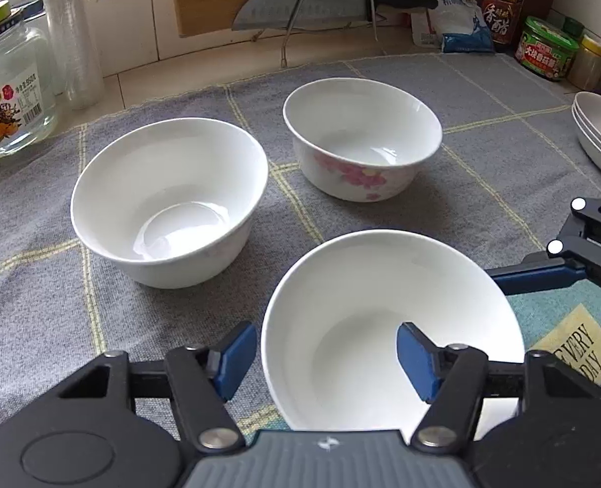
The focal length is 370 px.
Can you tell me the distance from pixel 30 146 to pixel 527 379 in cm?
40.6

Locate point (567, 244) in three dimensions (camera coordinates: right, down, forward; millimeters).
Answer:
(119, 1, 136)

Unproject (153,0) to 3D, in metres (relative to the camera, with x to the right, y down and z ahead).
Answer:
(-0.177, -0.280, 0.340)

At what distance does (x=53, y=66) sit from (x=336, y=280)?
0.353 m

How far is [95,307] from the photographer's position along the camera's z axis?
193mm

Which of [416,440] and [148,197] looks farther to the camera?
[148,197]

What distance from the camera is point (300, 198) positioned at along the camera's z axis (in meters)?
0.254

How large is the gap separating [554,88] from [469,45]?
0.154m

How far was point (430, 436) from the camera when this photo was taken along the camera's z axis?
0.185 feet

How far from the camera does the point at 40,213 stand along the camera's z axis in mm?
235

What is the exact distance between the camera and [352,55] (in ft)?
1.379

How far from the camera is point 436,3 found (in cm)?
42.2

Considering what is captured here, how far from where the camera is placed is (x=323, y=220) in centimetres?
24.5

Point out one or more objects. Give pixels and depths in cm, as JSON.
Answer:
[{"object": "towel", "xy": [33, 304], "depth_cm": 19.0}, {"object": "plain white bowl", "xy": [382, 320], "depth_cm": 18.1}]

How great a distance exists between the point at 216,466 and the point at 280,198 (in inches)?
8.44

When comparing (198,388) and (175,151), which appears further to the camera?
(175,151)

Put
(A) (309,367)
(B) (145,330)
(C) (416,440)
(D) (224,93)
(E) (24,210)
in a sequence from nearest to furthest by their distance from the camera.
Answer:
(C) (416,440) → (A) (309,367) → (B) (145,330) → (E) (24,210) → (D) (224,93)

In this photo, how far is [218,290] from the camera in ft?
0.675
